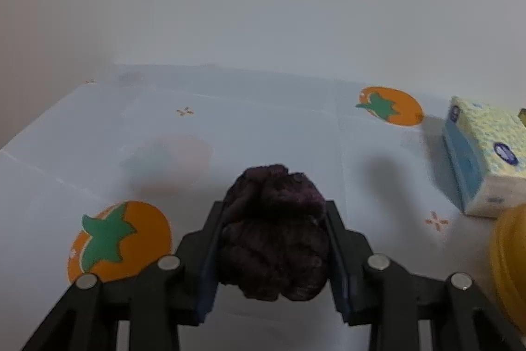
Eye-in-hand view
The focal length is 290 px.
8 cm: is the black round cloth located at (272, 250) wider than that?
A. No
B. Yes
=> A
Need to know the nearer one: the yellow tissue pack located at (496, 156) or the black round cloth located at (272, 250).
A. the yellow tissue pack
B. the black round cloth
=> B
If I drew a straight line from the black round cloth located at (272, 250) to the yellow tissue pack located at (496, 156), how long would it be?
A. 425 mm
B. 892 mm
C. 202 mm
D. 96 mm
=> C
